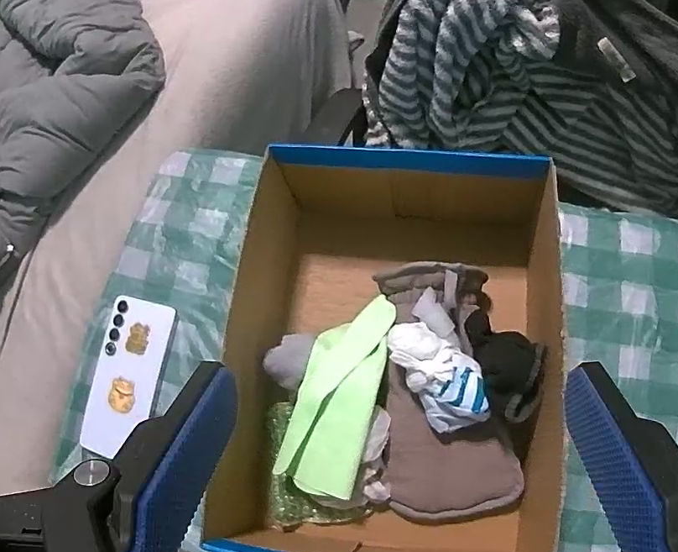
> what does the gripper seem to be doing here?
it looks like it's sorting or picking soft items in an open box.
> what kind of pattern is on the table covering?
green and white checks
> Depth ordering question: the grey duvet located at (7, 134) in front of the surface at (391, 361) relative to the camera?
no
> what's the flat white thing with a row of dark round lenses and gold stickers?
it's a phone lying face down.
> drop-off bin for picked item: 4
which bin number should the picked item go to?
it should go to bin 4.
